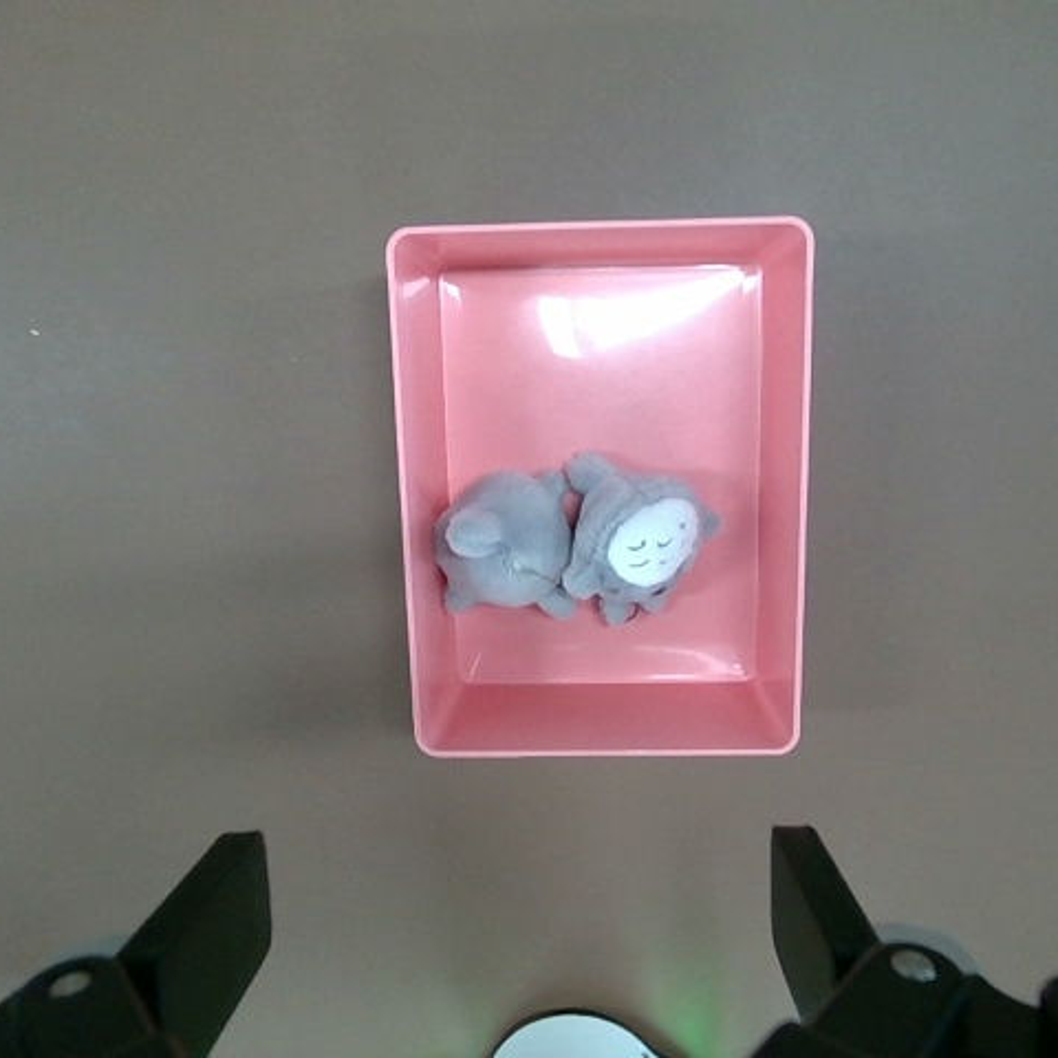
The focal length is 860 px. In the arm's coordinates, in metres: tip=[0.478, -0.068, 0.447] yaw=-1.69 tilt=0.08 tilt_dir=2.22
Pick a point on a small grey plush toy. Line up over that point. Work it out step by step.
Small grey plush toy: pixel (642, 527)
Going straight down, the gripper lands at: (590, 518)
Error right in the picture ≈ 0.033 m
Error up in the picture ≈ -0.004 m
Picture right, in the arm's axes = (cos(yaw), sin(yaw)) = (cos(-1.69), sin(-1.69)) = (-0.119, -0.993)
Picture up, in the arm's axes = (-sin(yaw), cos(yaw)) = (0.993, -0.119)
Move = error right × picture right + error up × picture up = 0.033 × (-0.119, -0.993) + (-0.004) × (0.993, -0.119) = (-0.008, -0.032) m
Goal = tip + move = (0.478, -0.068) + (-0.008, -0.032) = (0.470, -0.100) m
Distance to move = √((-0.008)² + (-0.032)²) = 0.033 m
Lined up to begin with (within 0.02 m)? 0.033 ≥ 0.02, so no
